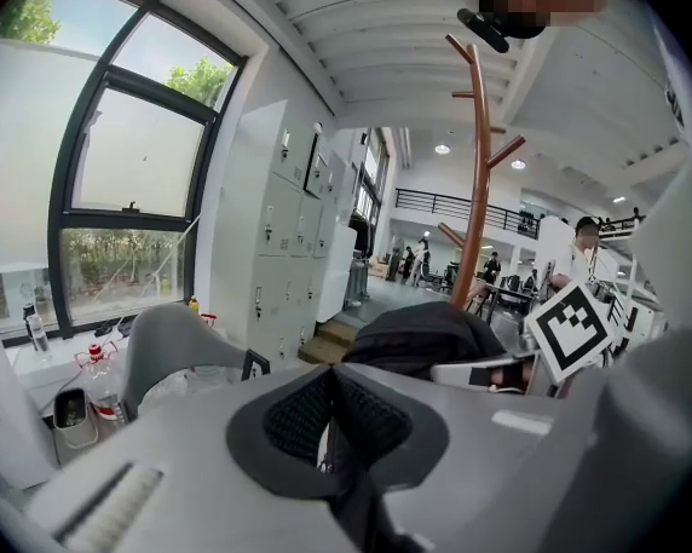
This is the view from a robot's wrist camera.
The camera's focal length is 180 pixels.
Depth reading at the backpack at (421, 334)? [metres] 0.21 m
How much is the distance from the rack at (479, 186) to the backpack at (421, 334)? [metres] 0.31 m
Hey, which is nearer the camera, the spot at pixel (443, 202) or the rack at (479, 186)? the rack at (479, 186)
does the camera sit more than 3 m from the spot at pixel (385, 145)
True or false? true
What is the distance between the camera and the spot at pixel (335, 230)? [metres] 1.69 m
